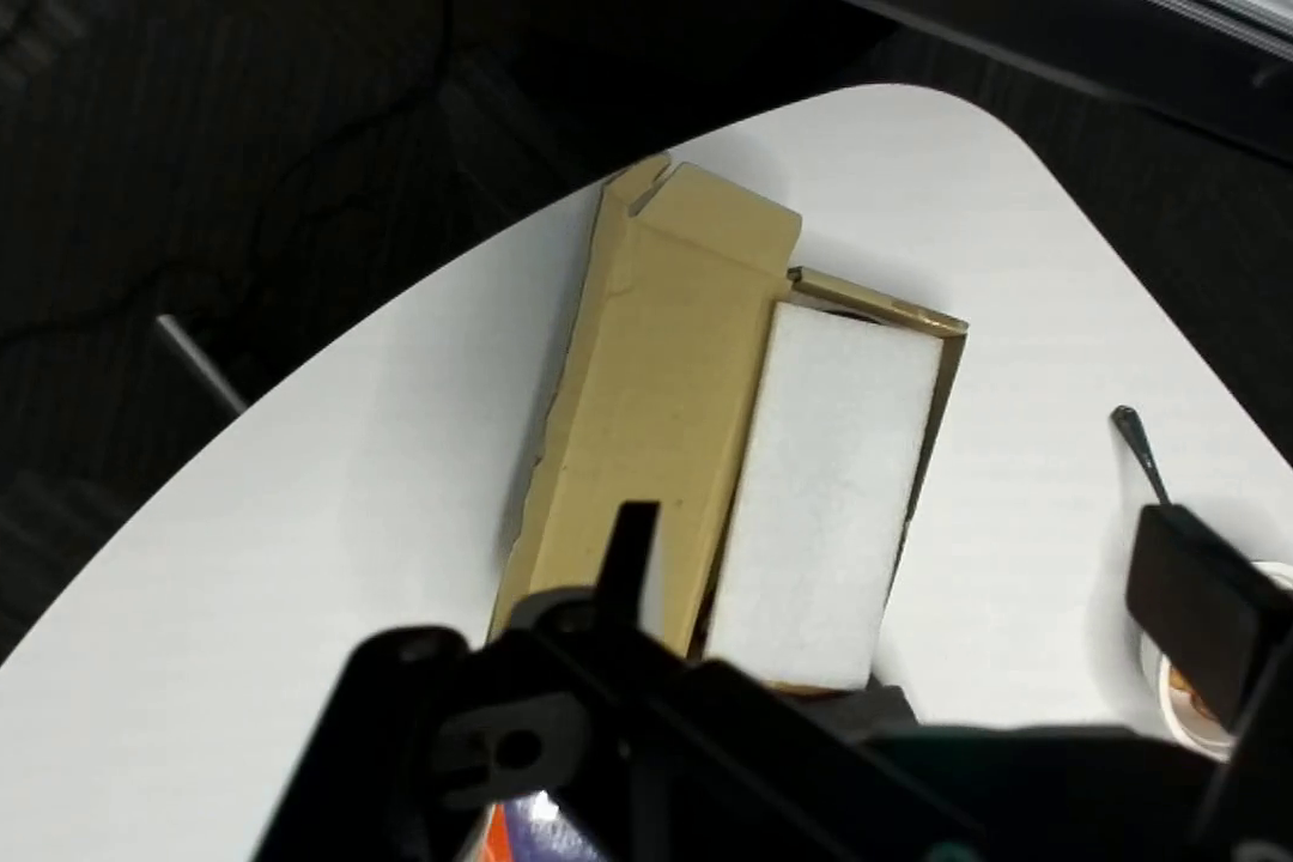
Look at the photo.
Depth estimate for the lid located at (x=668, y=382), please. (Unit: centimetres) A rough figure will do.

From where the picture was taken, the lid located at (x=668, y=382) is about 49 cm away.

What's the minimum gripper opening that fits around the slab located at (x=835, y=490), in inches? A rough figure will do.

The width across the slab located at (x=835, y=490) works out to 4 in.

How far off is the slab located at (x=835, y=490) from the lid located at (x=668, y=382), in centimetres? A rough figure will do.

Straight-line distance, the lid located at (x=668, y=382) to the slab located at (x=835, y=490): 13 cm.

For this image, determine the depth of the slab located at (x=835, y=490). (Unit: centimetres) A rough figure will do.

Relative to the camera, the slab located at (x=835, y=490) sits at a depth of 54 cm.

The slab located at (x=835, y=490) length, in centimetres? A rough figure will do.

Lengthwise, the slab located at (x=835, y=490) comes in at around 23 cm.

